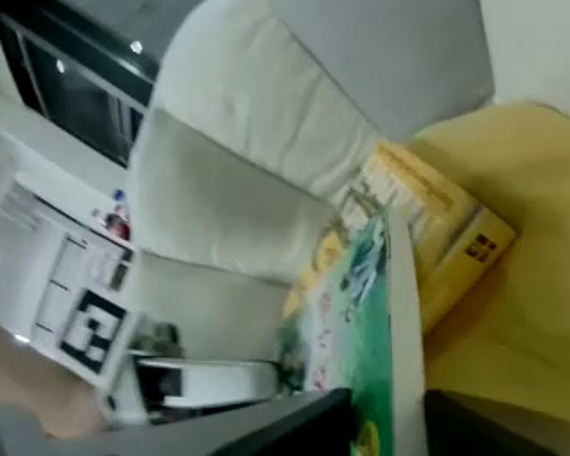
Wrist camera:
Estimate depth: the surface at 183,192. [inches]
15.5 inches

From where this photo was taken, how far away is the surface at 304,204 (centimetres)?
35.7 centimetres

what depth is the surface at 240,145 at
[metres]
0.361 metres

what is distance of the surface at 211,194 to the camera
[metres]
0.383 metres

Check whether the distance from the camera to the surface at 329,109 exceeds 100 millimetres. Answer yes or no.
Yes

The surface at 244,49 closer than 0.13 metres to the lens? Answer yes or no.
No

